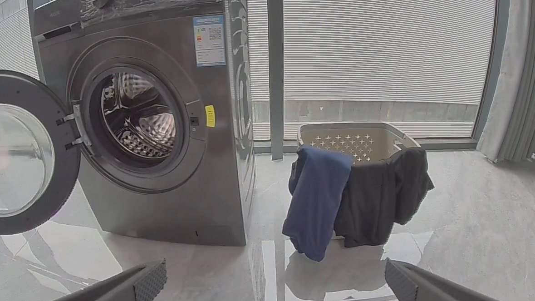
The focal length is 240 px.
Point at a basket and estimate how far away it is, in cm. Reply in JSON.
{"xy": [360, 140], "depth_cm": 88.3}
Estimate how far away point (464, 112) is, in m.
1.361
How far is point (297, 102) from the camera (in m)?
1.353
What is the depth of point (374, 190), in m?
0.652
